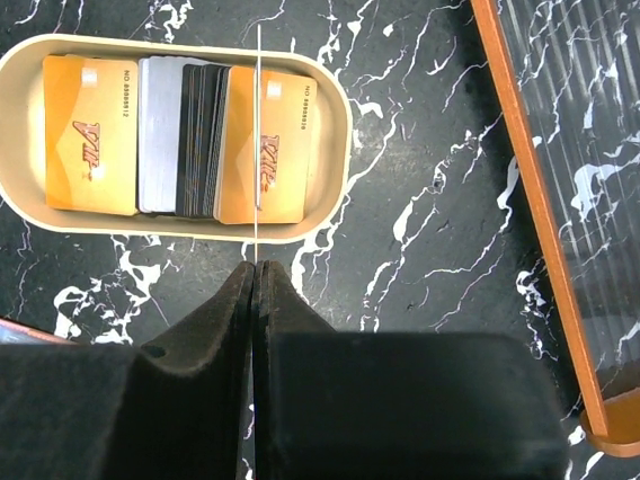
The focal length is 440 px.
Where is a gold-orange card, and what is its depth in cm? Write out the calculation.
Location: (90, 92)
Edges: (88, 210), (90, 58)
Apparent size = sqrt((90 - 88)^2 + (210 - 58)^2) = 152 px
Actual size ≈ 8.5 cm
Distance from the camera = focal length * actual size / apparent size = 440 * 8.5 / 152 = 24.6 cm
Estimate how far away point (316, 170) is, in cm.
27.2
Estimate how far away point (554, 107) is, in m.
0.286
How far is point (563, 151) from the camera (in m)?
0.293
